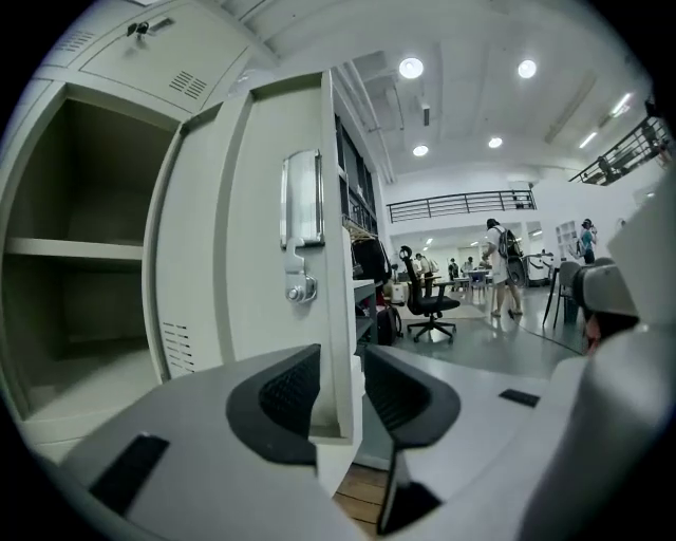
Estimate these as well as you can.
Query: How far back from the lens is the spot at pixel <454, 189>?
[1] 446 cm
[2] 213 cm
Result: [1]
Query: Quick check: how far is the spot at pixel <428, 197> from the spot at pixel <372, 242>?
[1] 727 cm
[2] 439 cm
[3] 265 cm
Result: [2]
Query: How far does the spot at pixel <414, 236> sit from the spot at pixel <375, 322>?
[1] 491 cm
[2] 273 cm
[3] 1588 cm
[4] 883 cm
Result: [1]
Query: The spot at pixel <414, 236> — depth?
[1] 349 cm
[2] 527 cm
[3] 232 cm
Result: [2]
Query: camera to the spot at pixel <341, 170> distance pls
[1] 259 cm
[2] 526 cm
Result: [1]
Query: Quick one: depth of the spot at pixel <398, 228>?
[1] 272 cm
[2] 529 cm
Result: [2]
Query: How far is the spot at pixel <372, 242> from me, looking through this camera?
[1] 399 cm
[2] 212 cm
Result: [2]
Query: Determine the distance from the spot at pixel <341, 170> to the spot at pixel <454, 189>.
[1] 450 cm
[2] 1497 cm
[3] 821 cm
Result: [1]
